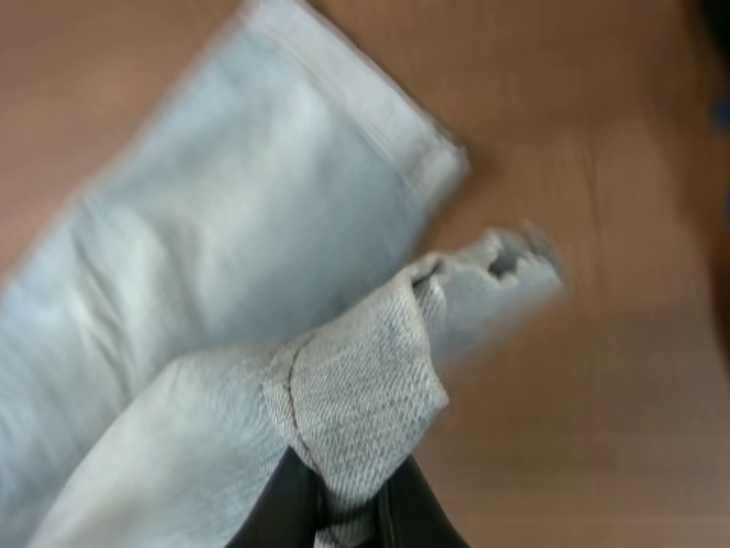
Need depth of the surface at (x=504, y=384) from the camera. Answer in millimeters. 291mm.
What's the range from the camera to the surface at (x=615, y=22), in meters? 0.280m.
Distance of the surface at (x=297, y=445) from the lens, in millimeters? 82mm.
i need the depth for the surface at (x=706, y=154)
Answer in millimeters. 265mm.
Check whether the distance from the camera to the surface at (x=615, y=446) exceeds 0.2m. Yes.
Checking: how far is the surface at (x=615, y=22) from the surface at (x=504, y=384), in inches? 8.5in.
